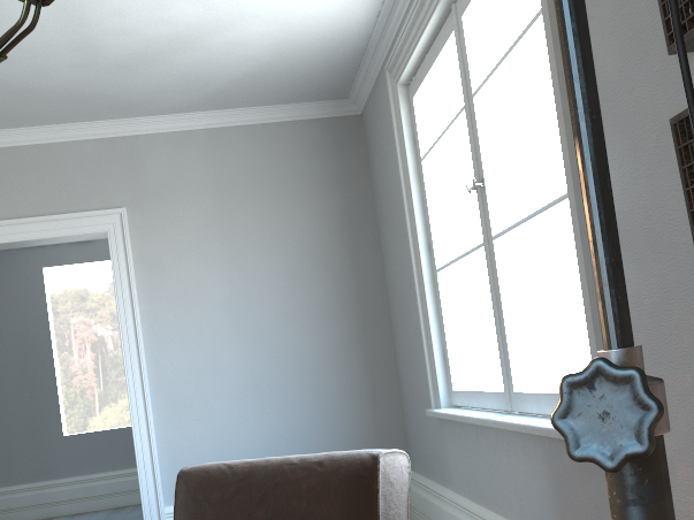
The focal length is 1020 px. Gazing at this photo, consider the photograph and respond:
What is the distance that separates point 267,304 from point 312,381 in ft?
1.84

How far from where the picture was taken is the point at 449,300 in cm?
513

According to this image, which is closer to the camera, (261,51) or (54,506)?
(261,51)

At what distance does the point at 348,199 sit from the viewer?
6583mm

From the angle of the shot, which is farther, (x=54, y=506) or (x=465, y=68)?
(x=54, y=506)

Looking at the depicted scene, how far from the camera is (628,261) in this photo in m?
2.49

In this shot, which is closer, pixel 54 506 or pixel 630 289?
pixel 630 289

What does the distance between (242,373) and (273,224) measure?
953mm

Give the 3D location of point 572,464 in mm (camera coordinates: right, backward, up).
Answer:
(701, -3103, -635)

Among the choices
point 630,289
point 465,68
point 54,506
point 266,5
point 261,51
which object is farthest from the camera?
point 54,506

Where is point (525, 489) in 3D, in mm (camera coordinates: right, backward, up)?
(658, -3691, -847)

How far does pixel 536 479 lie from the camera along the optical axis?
3.52 m

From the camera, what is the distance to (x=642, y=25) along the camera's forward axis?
2.27m

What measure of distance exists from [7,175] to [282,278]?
69.3 inches

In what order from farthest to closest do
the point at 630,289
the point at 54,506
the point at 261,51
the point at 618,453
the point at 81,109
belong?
1. the point at 54,506
2. the point at 81,109
3. the point at 261,51
4. the point at 630,289
5. the point at 618,453

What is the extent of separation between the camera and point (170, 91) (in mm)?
5972

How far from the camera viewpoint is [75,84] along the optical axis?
564cm

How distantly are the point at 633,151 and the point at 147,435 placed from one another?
4.50 m

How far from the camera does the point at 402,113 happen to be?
17.1 feet

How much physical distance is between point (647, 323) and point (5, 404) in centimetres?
878

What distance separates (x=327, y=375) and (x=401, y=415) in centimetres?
54

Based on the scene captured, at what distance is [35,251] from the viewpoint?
10.3 m

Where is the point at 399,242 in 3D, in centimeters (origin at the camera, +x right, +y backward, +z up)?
(30, -578, 10)
